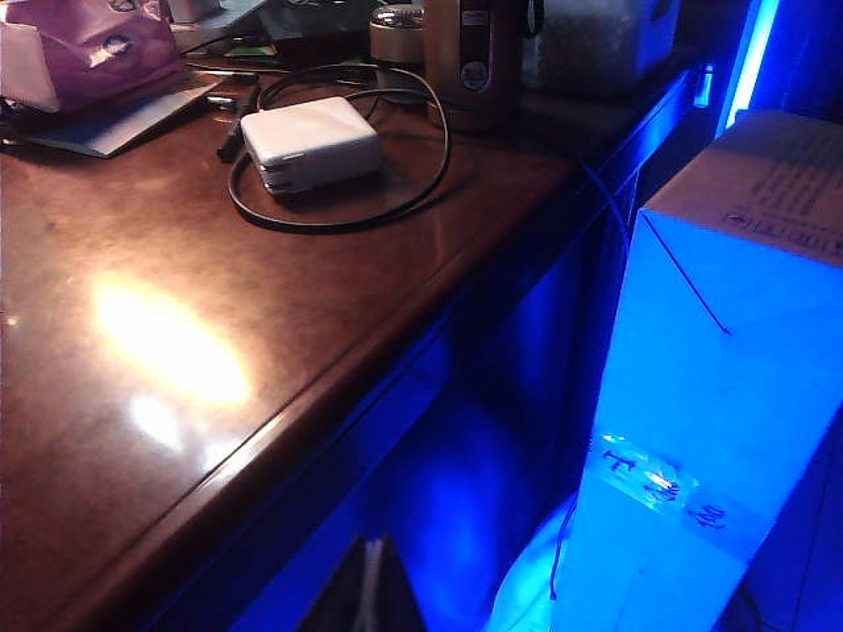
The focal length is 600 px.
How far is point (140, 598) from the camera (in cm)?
19.1
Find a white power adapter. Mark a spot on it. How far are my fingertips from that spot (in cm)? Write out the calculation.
Where the fingertips would meet: pixel (373, 547), depth ~ 9.6 cm
White power adapter: pixel (306, 145), depth ~ 38.7 cm
Ahead = object depth - fingertip depth = 38.7 - 9.6 = 29.1 cm
Right of the fingertips ~ -7.0 cm
Down from the fingertips ~ -14.6 cm
Distance = sqrt(ahead**2 + right**2 + down**2) = sqrt(29.1**2 + (-7.0)**2 + (-14.6)**2) = 33.3 cm
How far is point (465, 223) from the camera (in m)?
0.356
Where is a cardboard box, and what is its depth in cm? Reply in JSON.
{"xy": [721, 391], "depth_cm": 32.2}
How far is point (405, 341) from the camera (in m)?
0.282
